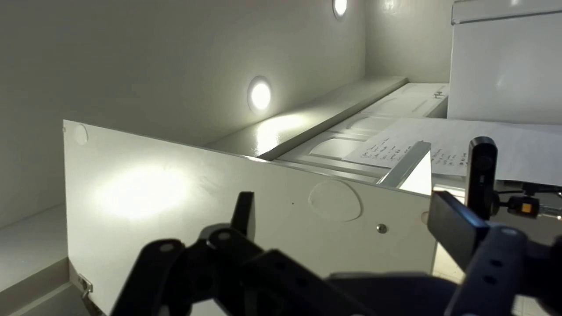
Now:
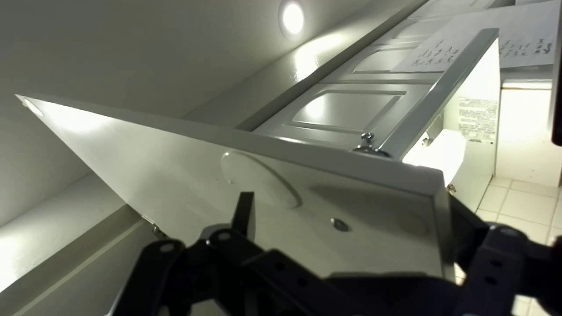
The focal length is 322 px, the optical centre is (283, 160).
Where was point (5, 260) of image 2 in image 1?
out of view
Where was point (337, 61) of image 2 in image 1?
[296, 141]
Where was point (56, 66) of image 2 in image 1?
[14, 107]
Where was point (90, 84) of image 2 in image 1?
[46, 130]
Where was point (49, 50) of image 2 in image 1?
[12, 92]
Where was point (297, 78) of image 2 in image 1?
[257, 151]
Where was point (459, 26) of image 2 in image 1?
[402, 128]
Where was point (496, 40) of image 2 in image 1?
[430, 148]
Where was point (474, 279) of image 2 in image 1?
on the gripper
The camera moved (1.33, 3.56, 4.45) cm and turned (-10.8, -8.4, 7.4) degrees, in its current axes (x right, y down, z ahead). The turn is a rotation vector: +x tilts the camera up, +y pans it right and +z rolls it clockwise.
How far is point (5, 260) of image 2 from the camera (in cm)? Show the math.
In image 1: out of view, so can't triangulate
Depth by eye ≈ 77.3 cm
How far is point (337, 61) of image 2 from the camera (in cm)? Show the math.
In image 1: (296, 141)
Lens distortion: small
Without the rotation = (296, 141) rotated by (10.8, 8.4, -7.4) degrees = (338, 73)
Shift in y = 73 − 61 = 12 px
Pixels from centre = 73 − 160 = -87 px
Depth = (focal length × move down − pixels from centre × move ahead) / shift = (322 × 3.56 − (-87) × 4.45) / 12 = (1146.32 − (-387.15)) / 12 = 1533.47 / 12 = 127.8 cm
